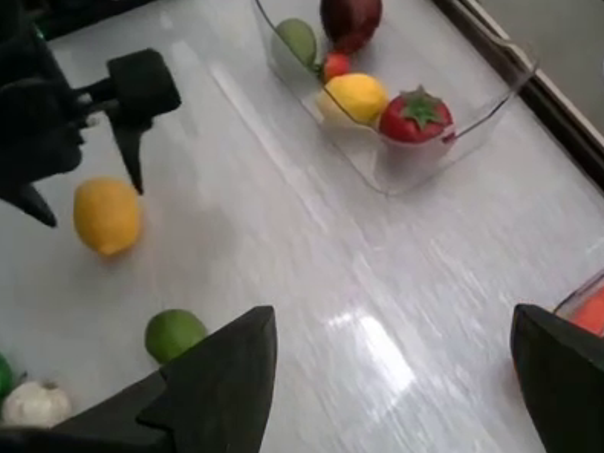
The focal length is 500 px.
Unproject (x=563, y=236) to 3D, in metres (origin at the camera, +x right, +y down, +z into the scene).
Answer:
(0.254, 0.009, 0.458)

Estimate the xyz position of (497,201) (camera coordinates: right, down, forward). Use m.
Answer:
(0.195, -0.025, 0.477)

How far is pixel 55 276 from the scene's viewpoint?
458 mm

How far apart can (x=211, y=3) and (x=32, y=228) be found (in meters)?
0.322

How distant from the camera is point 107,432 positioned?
5.9cm

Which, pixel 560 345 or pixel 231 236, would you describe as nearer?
pixel 560 345

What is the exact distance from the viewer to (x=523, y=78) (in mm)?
526

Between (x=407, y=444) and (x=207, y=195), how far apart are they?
0.950ft

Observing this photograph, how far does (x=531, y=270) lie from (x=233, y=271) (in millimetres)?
277

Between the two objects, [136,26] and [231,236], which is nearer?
[231,236]

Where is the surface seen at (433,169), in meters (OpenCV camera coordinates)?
(0.134, -0.058, 0.492)

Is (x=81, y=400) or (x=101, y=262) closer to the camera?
(x=81, y=400)

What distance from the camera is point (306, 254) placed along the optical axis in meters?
0.459

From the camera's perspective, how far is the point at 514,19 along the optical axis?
1.774m

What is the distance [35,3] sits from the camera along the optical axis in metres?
0.578

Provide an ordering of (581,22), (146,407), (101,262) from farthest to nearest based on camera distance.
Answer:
(581,22)
(101,262)
(146,407)

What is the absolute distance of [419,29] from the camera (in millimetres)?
573

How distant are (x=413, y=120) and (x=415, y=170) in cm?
6.8

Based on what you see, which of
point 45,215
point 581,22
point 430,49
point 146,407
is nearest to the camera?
point 146,407

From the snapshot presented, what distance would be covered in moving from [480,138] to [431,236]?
5.02 inches

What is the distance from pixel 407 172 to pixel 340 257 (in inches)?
4.52

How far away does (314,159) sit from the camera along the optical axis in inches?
19.79

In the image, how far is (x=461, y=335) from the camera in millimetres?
422
